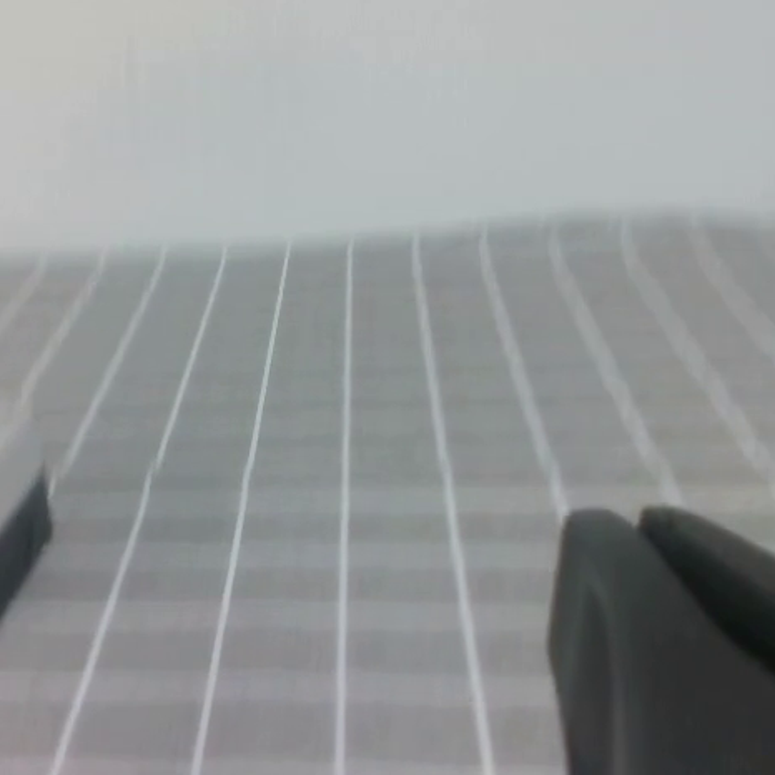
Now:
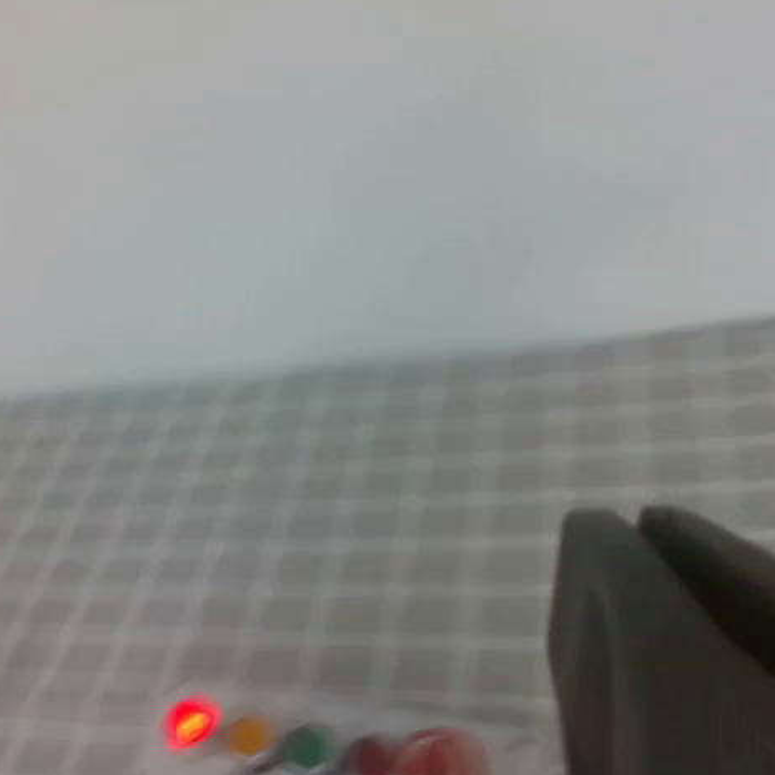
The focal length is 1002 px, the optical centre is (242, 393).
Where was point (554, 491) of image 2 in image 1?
[110, 343]
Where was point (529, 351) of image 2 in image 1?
[113, 267]
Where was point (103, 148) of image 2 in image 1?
out of view
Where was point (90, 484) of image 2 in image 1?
out of view
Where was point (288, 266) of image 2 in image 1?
out of view
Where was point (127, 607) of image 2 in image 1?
out of view
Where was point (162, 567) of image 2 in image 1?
out of view
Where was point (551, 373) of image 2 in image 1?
[129, 279]
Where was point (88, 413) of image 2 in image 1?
out of view
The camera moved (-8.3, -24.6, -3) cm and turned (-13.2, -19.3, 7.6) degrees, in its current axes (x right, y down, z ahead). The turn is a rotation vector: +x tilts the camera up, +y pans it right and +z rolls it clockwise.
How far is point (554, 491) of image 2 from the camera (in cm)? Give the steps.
In image 1: (110, 343)
Lens distortion: small
Corrected for the turn = (110, 343) rotated by (13.2, 19.3, -7.6) degrees = (431, 97)
Parallax in y = 97 - 491 = -394 px
Pixels from centre = 97 - 393 = -296 px
Depth = (focal length * move down - pixels from centre * move ahead) / parallax = (1002 * (-24.6) - (-296) * (-3)) / (-394) = (-24649.2 - 888) / (-394) = -25537.2 / (-394) = 64.8 cm
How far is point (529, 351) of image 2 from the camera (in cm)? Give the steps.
In image 1: (113, 267)
Lens distortion: small
Corrected for the turn = (113, 267) rotated by (13.2, 19.3, -7.6) degrees = (424, 13)
Parallax in y = 13 - 351 = -338 px
Pixels from centre = 13 - 393 = -380 px
Depth = (focal length * move down - pixels from centre * move ahead) / parallax = (1002 * (-24.6) - (-380) * (-3)) / (-338) = (-24649.2 - 1140) / (-338) = -25789.2 / (-338) = 76.3 cm
